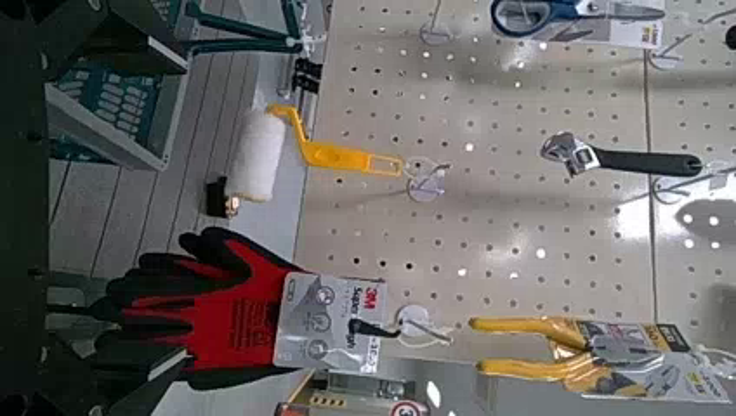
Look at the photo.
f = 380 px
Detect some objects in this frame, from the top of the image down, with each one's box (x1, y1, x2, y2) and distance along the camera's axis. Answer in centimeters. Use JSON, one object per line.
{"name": "metal pegboard hook", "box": [420, 0, 455, 45], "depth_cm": 46.7}
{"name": "metal pegboard hook", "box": [647, 7, 736, 71], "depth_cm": 46.1}
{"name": "paint roller", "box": [207, 104, 403, 218], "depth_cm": 33.5}
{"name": "metal pegboard hook", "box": [404, 156, 451, 203], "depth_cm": 42.8}
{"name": "metal pegboard hook", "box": [653, 161, 736, 205], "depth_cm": 42.7}
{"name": "red black work glove", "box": [92, 227, 300, 390], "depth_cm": 30.5}
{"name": "metal pegboard hook", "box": [396, 305, 455, 348], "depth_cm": 39.6}
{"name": "yellow handled pliers", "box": [469, 317, 646, 397], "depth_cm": 30.4}

